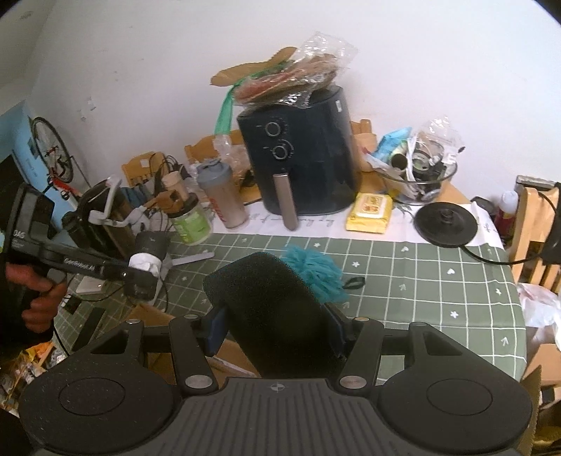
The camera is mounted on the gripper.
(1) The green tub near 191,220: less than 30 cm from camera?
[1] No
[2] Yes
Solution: [1] No
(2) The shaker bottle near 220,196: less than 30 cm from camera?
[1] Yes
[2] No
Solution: [2] No
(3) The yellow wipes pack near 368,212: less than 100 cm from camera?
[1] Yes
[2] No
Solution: [1] Yes
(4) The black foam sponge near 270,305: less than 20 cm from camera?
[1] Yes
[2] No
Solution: [1] Yes
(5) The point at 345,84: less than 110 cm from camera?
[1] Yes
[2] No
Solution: [1] Yes
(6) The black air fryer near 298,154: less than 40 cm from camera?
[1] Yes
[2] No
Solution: [2] No
